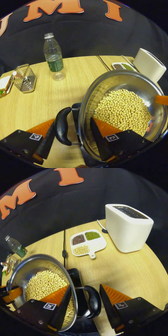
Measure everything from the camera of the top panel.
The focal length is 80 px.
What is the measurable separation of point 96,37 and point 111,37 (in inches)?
4.91

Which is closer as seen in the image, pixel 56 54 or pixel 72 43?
pixel 56 54

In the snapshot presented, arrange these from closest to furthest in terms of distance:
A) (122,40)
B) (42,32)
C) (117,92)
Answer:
1. (117,92)
2. (42,32)
3. (122,40)

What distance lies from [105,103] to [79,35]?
1.624 feet

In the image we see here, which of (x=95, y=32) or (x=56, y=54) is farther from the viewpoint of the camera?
(x=95, y=32)

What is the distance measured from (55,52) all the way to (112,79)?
210 millimetres

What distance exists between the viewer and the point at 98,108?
193 millimetres

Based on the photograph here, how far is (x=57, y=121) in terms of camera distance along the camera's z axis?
11.3 centimetres

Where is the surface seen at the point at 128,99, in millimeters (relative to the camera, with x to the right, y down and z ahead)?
(150, 57, 210)

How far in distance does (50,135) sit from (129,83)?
0.866 ft

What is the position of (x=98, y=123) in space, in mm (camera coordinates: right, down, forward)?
(29, 85, 121)

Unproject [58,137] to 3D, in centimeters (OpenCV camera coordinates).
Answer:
(-3.8, 10.2, 8.8)

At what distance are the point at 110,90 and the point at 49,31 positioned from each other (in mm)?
529

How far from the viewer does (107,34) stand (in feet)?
1.370

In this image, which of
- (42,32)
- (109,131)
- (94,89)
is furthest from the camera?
(42,32)

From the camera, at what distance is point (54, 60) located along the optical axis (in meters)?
0.243

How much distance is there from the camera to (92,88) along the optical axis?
157mm

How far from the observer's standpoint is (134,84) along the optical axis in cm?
21.5

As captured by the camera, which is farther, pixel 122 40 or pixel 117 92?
pixel 122 40

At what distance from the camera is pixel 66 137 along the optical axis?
93 mm

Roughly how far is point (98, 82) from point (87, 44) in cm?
45.5

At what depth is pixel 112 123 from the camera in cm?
16.4

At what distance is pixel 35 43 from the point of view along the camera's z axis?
38.1 centimetres
